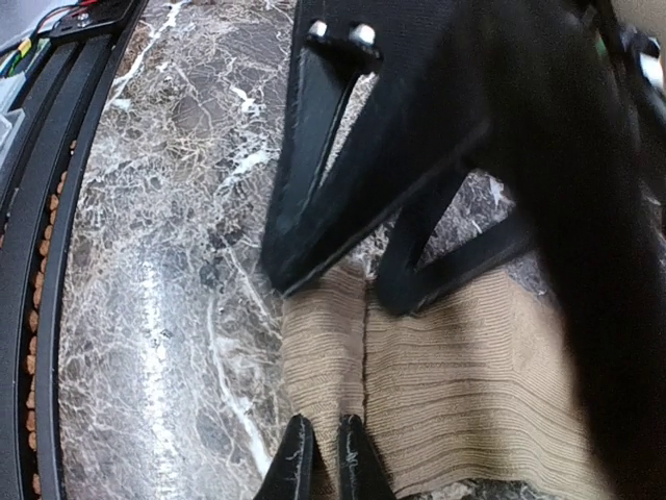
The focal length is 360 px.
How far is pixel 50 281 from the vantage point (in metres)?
0.113

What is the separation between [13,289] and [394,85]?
0.155m

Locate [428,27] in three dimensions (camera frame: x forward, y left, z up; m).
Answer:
(0.043, -0.015, 0.032)

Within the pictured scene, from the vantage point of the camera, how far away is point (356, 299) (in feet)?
0.415

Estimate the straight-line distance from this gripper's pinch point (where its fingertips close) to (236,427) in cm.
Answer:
2.8

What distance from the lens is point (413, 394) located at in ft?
0.362

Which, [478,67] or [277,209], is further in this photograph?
[277,209]

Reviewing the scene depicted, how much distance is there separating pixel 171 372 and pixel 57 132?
0.151 m

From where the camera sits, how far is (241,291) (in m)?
0.123

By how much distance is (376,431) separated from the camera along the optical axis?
0.338 feet

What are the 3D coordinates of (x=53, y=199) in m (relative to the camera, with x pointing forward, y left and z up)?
(0.134, 0.128, 0.024)

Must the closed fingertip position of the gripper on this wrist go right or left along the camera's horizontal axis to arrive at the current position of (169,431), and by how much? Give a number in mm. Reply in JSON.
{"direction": "left", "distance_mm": 49}

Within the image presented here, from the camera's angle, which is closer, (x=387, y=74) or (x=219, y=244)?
(x=387, y=74)

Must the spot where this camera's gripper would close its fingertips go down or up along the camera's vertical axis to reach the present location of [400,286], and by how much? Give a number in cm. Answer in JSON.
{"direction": "up", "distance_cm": 4.0}

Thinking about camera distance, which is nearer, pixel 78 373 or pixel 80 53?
pixel 78 373

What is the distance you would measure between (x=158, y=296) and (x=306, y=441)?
0.073 meters

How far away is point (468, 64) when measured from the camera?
0.135ft

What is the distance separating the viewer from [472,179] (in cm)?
16.9

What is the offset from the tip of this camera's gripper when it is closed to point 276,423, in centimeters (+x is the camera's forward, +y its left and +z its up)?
(0.8, 1.5, -0.2)

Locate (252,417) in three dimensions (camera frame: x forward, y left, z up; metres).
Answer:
(0.102, 0.022, -0.052)

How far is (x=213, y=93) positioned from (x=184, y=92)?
0.058 ft

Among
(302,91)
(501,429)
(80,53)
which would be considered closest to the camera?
(302,91)

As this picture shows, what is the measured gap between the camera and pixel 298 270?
81mm

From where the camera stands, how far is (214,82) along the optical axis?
0.605 ft

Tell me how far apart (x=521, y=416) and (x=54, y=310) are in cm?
18.0

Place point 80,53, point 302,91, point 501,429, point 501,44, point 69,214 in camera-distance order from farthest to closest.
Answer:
1. point 80,53
2. point 69,214
3. point 501,429
4. point 302,91
5. point 501,44

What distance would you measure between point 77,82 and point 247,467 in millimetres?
237
